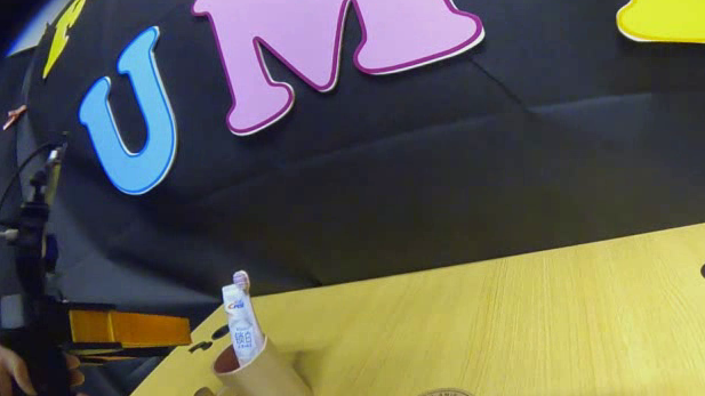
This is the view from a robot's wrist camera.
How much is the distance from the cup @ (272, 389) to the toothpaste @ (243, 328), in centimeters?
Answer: 7.6 centimeters.
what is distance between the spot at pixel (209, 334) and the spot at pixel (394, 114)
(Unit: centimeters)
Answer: 59.8 centimeters.
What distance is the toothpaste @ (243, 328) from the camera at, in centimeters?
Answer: 35.7 centimeters.
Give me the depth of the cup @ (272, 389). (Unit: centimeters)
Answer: 32.7 centimeters.
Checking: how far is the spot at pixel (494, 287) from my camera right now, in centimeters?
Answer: 44.6 centimeters.
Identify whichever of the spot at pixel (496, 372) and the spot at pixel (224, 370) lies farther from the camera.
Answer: The spot at pixel (224, 370).
